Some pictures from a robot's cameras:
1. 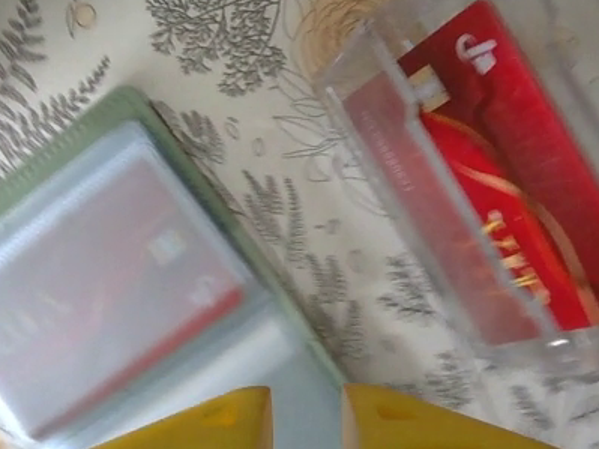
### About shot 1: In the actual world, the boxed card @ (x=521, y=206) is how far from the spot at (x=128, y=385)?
roughly 13.0 centimetres

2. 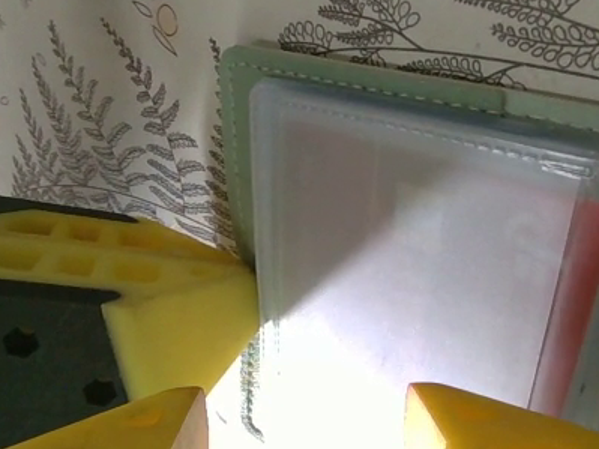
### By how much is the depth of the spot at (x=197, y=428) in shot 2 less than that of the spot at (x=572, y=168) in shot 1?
4.7 centimetres

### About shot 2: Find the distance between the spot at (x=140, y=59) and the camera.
roughly 14.7 centimetres

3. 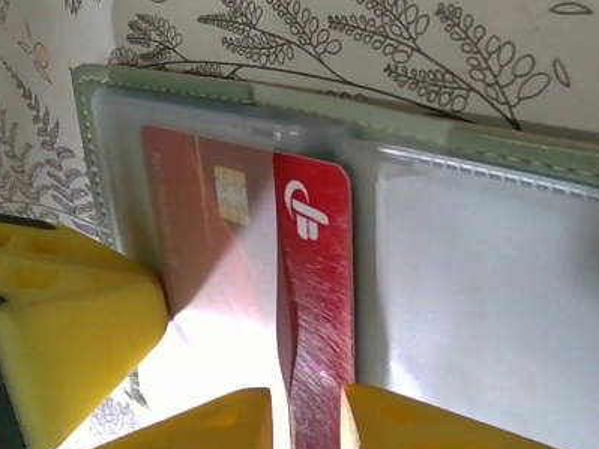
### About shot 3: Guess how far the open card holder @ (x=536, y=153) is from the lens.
roughly 7.9 centimetres

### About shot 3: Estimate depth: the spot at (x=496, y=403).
roughly 9.4 centimetres

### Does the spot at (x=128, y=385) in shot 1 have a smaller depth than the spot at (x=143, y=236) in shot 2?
no

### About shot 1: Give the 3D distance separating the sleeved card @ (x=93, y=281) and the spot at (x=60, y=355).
roughly 2.6 centimetres

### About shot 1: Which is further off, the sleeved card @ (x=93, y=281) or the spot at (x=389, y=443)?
the sleeved card @ (x=93, y=281)

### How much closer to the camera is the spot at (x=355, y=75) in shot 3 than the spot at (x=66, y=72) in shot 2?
7.6 centimetres

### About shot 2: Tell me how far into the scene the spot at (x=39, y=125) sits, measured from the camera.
roughly 19.7 centimetres

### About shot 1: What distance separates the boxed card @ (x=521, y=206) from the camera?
roughly 14.9 centimetres

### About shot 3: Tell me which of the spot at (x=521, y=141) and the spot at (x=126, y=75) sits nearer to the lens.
the spot at (x=521, y=141)

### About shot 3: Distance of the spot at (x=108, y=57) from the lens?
roughly 14.4 centimetres

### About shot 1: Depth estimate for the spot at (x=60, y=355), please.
roughly 18.7 centimetres

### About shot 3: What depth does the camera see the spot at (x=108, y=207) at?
roughly 16.0 centimetres

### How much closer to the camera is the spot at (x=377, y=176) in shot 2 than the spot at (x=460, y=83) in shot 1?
5.1 centimetres

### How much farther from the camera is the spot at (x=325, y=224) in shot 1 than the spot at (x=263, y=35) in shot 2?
7.1 centimetres

